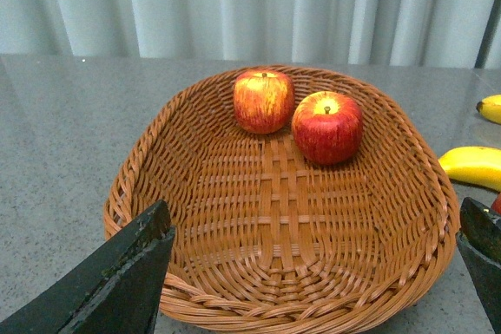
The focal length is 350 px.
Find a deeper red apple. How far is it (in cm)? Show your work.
Location: (327, 127)
Opposite edges: (327, 91), (327, 165)
Size in pixels = 165 − 91 = 74 px
Actual size ≈ 7.3 cm
Distance from the camera = focal length × actual size ÷ size in pixels = 350 × 7.3 ÷ 74 = 34.5 cm
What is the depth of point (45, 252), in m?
0.270
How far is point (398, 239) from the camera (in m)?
0.246
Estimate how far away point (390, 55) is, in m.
0.674
